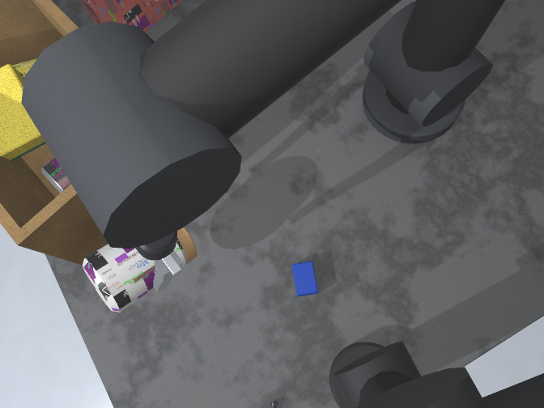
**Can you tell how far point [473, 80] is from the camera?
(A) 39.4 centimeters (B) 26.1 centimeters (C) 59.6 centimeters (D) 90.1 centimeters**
C

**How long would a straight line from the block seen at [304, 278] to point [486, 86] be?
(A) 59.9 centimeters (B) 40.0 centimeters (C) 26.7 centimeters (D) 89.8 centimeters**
B

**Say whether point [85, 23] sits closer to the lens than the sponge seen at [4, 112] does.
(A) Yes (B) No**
B

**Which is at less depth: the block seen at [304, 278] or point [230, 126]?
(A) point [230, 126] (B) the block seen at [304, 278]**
A

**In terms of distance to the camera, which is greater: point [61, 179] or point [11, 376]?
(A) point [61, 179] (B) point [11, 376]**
B

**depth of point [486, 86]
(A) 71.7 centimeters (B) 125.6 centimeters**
A

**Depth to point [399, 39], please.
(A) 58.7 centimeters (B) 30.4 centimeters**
A

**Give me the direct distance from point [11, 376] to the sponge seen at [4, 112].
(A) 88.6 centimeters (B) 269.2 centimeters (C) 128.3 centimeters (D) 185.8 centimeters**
C

